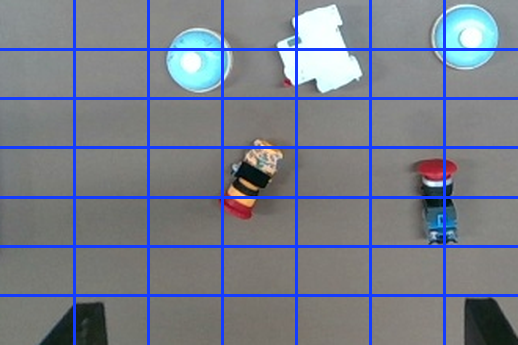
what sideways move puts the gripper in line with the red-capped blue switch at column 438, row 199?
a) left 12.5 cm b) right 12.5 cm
b) right 12.5 cm
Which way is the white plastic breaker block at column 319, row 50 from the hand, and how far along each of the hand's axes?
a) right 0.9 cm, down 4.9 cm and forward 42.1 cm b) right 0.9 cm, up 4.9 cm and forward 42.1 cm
b) right 0.9 cm, up 4.9 cm and forward 42.1 cm
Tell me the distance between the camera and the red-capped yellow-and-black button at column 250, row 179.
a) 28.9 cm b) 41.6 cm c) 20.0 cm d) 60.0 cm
d) 60.0 cm
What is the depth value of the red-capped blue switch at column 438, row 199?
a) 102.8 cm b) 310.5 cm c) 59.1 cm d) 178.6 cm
c) 59.1 cm
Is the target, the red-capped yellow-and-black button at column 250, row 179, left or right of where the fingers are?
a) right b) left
b) left
